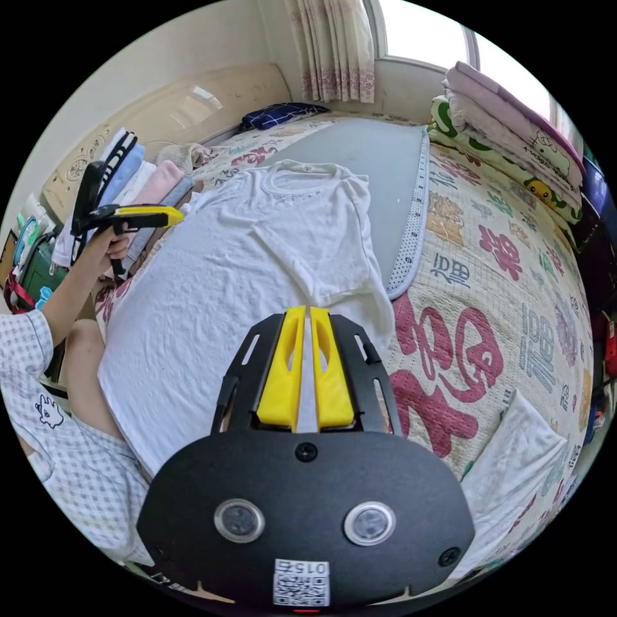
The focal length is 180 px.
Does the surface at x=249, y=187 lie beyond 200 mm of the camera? Yes.
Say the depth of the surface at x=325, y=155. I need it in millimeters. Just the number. 444
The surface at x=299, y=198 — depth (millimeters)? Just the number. 351
